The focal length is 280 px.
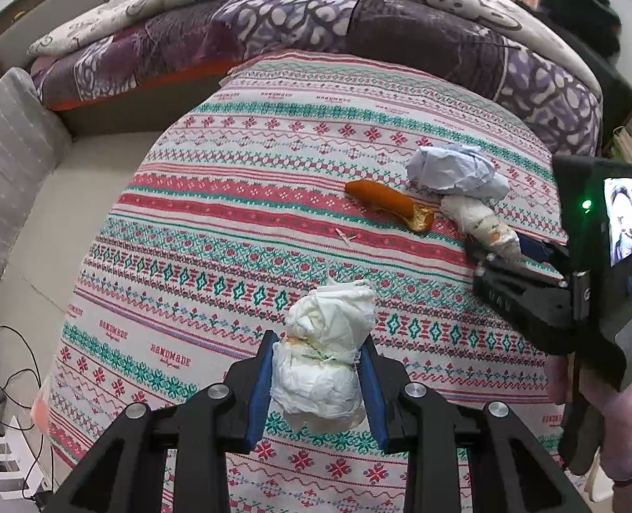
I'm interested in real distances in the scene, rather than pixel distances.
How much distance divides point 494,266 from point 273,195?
19.7cm

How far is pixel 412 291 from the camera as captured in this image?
215mm

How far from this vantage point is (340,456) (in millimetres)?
165

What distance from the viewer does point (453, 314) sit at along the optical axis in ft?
0.672

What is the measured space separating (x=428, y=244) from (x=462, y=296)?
5.4 cm

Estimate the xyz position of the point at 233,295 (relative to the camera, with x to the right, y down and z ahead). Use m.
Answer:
(-0.067, 0.031, 0.218)

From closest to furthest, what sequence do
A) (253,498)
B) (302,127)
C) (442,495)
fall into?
1. (442,495)
2. (253,498)
3. (302,127)

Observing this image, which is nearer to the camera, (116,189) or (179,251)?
(179,251)

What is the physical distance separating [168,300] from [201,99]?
53.2cm

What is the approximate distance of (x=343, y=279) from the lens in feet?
0.728

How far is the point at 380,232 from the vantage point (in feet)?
0.780

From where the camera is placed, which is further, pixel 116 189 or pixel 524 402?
pixel 116 189

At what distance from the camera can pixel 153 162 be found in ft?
0.934

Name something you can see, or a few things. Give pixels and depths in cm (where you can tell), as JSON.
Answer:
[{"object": "grey cushion", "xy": [0, 160]}, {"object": "purple patterned duvet", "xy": [368, 37], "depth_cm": 34.9}, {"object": "patterned bedspread", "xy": [232, 265], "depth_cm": 22.8}, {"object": "white crumpled paper wad", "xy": [323, 356], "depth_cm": 9.5}]

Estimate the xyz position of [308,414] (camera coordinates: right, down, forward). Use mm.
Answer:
(-3, 57, 90)

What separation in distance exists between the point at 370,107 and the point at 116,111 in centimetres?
81.4

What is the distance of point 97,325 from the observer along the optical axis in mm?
206

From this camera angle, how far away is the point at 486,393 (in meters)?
0.176
